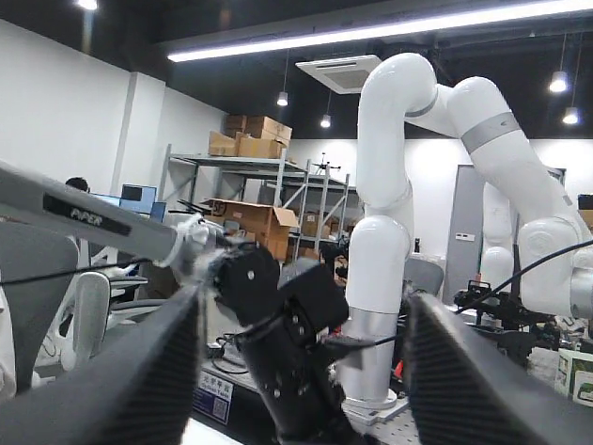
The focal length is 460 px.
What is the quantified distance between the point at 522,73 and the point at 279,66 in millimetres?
2562

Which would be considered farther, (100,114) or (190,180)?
(190,180)

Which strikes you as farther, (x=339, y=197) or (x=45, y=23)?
(x=339, y=197)

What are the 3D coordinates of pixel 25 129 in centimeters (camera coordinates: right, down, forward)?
(-236.8, -81.7, 403.0)

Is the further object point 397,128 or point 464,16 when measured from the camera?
point 464,16

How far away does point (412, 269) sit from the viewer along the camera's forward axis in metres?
3.719

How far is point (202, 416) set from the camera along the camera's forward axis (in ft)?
2.757

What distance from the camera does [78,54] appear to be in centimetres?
432.9

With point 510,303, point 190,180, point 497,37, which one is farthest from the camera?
point 190,180

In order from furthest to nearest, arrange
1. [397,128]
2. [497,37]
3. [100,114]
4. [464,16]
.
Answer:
[100,114] > [497,37] > [464,16] > [397,128]

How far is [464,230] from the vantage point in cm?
532.0

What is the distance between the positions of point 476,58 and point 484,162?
436.6 centimetres

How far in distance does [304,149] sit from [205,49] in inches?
77.71

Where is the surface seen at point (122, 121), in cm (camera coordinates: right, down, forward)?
(-181.0, -104.9, 476.0)

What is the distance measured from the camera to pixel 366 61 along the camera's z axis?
139.60 inches

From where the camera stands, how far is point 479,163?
738 millimetres

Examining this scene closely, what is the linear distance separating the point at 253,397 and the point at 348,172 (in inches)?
193.48

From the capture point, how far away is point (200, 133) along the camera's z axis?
5.551 metres

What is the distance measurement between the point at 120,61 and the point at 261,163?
70.56 inches

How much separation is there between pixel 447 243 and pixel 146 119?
3695 mm

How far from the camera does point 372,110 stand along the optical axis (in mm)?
742

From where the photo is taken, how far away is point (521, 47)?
3.933 metres

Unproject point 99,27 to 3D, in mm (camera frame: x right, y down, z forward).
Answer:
(-1913, -1888, 4404)
